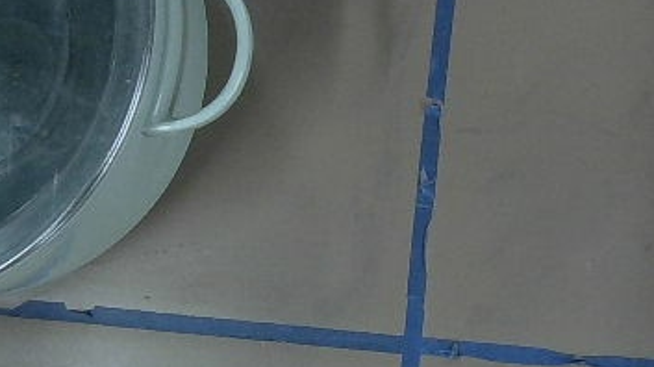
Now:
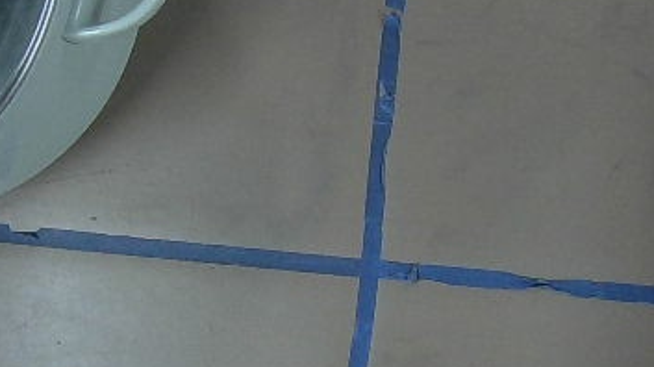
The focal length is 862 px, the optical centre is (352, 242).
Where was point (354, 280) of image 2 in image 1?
[398, 357]
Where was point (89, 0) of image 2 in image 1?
[166, 98]
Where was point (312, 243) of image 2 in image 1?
[356, 321]
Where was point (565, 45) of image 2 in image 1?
[597, 133]
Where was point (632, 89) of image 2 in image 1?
out of view
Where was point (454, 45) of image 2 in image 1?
[492, 133]
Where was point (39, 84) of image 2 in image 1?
[119, 174]
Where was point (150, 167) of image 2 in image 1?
[202, 248]
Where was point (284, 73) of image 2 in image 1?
[331, 159]
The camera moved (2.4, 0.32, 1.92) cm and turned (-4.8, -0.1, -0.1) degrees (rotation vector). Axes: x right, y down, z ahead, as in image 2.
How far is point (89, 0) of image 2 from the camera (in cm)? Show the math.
Match in image 1: (166, 98)
Lens distortion: small
With the camera's turn undone = (166, 98) rotated by (4.8, 0.1, 0.1) degrees = (165, 22)
Parallax in x = 165 - 89 = 76 px
Pixels from centre = 165 - 352 = -187 px
Depth = (focal length * move right - pixels from centre * move ahead) / parallax = (862 * 2.4 - (-187) * 1.92) / 76 = (2068.8 - (-359.04)) / 76 = 2427.84 / 76 = 31.9 cm
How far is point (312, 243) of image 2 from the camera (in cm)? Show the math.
Match in image 1: (356, 321)
Lens distortion: small
With the camera's turn undone = (356, 321) rotated by (4.8, 0.1, 0.1) degrees = (357, 249)
Parallax in x = 357 - 312 = 45 px
Pixels from centre = 357 - 352 = 5 px
Depth = (focal length * move right - pixels from centre * move ahead) / parallax = (862 * 2.4 - 5 * 1.92) / 45 = (2068.8 - 9.6) / 45 = 2059.2 / 45 = 45.8 cm
